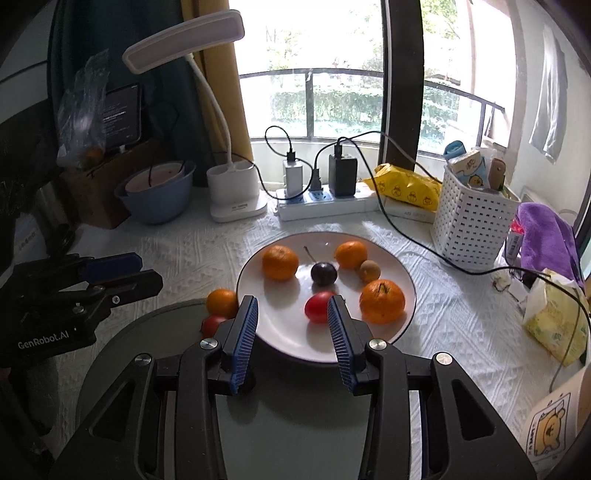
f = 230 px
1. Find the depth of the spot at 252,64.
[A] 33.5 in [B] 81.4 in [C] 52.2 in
[C] 52.2 in
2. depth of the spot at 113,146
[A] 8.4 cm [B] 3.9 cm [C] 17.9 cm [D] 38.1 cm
[D] 38.1 cm
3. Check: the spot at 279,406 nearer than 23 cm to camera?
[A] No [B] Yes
[B] Yes
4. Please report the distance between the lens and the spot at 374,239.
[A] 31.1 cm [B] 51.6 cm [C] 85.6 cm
[A] 31.1 cm
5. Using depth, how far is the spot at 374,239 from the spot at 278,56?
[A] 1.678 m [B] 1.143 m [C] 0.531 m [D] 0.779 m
[A] 1.678 m
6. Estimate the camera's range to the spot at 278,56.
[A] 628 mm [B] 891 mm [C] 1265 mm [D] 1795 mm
[C] 1265 mm
